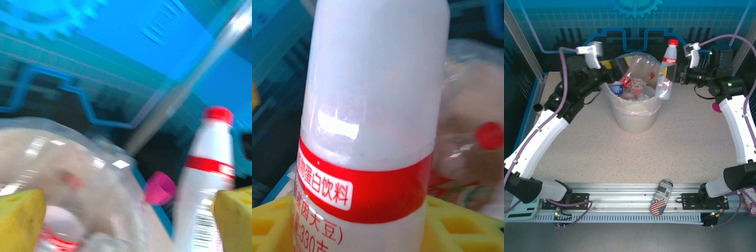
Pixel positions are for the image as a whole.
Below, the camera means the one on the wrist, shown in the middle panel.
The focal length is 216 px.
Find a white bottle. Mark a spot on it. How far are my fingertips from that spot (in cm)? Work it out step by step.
Where the fingertips would meet: pixel (355, 206), depth ~ 9.3 cm
White bottle: pixel (374, 102), depth ~ 5.5 cm
Forward = object depth - fingertip depth = 5.5 - 9.3 = -3.8 cm
Right of the fingertips ~ 0.4 cm
Down from the fingertips ~ -4.1 cm
Distance = sqrt(forward**2 + right**2 + down**2) = sqrt((-3.8)**2 + 0.4**2 + (-4.1)**2) = 5.6 cm
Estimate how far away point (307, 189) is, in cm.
6.4
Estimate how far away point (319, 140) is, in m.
0.06
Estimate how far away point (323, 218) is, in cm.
6.2
